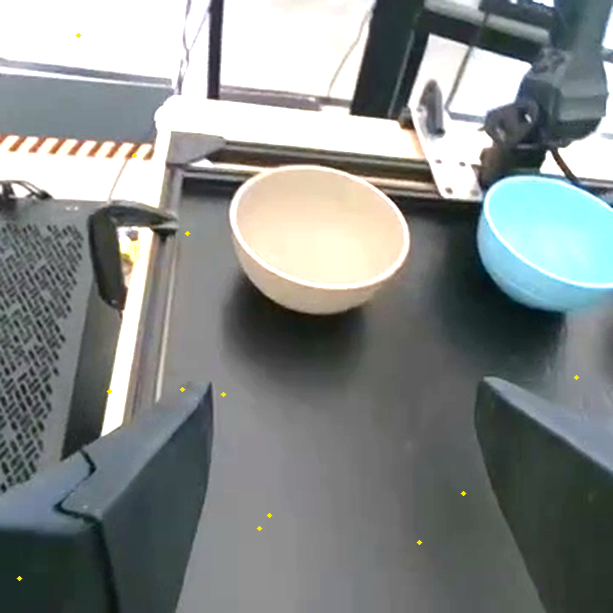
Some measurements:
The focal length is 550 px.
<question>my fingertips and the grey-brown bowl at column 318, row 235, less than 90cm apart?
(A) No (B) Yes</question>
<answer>(B) Yes</answer>
